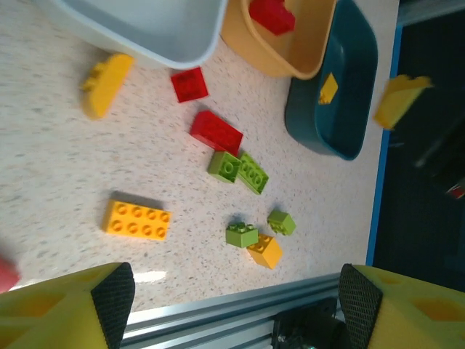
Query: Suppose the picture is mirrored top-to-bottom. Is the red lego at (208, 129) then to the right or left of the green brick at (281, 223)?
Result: left
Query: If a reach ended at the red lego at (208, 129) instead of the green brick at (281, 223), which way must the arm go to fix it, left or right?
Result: right
